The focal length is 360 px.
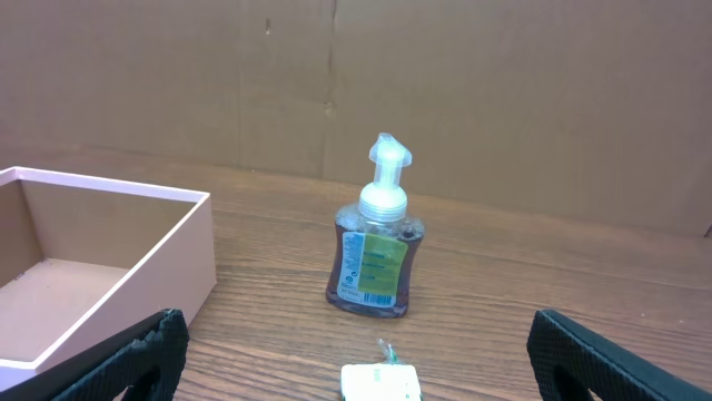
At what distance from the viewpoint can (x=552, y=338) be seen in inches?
3.30

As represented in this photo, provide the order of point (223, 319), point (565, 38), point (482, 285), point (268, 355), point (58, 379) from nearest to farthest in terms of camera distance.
point (58, 379) < point (268, 355) < point (223, 319) < point (482, 285) < point (565, 38)

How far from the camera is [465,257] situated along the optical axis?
468mm

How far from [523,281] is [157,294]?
393 millimetres

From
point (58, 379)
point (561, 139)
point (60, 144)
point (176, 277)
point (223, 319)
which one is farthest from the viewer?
point (60, 144)

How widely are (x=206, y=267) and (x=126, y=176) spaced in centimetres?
33.0

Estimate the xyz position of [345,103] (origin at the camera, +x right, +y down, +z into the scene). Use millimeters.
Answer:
(-12, -153, 576)

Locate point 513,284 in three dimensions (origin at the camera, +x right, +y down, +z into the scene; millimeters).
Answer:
(191, 102, 428)

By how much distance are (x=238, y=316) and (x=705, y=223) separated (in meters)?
0.75

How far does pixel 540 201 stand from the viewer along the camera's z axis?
2.011 ft

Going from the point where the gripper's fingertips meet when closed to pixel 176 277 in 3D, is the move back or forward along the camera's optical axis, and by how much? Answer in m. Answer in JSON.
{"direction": "forward", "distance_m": 0.181}

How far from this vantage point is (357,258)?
328 millimetres

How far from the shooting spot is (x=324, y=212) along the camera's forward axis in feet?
1.75

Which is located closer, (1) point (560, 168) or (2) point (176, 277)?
(2) point (176, 277)

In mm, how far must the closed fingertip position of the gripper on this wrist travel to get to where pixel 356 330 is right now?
258

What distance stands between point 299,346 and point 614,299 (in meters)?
0.37

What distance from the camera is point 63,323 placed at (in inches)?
11.94

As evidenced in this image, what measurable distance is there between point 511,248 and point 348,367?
1.076 feet

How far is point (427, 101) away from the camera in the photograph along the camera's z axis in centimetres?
56.2

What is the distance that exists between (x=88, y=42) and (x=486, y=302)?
70.2cm

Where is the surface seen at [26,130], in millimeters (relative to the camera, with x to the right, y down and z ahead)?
(-602, -125, 659)

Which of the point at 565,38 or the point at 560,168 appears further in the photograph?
the point at 560,168

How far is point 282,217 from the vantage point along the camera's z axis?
505mm

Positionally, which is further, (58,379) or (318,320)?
(318,320)

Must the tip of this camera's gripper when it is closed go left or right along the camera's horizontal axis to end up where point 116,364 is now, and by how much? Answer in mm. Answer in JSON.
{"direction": "left", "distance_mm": 46}

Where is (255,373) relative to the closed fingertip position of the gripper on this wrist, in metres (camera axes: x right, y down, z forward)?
(-0.077, 0.103, 0.190)

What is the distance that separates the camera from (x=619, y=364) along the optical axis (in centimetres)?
6.4
